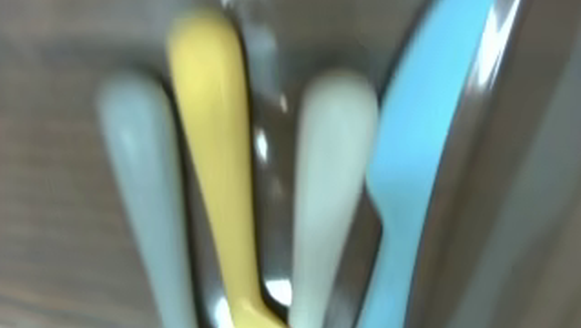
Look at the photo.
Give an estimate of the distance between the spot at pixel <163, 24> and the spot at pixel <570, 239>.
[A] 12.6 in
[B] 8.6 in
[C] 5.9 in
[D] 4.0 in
C
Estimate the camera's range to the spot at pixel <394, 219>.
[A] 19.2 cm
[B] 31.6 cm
A
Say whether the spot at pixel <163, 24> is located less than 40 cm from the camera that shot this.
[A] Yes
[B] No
A
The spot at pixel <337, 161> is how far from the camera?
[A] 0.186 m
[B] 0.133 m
A
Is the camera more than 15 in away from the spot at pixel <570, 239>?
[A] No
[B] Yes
A
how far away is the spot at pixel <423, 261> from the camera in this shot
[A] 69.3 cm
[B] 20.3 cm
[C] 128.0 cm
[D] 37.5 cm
B
